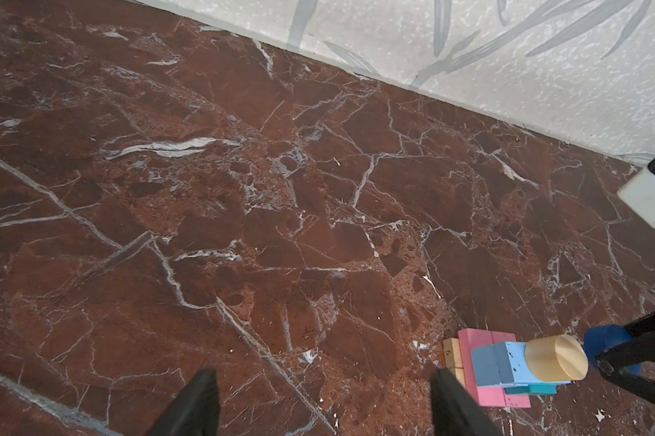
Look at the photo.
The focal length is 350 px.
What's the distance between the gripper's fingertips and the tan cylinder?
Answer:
The tan cylinder is 9.7 inches away.
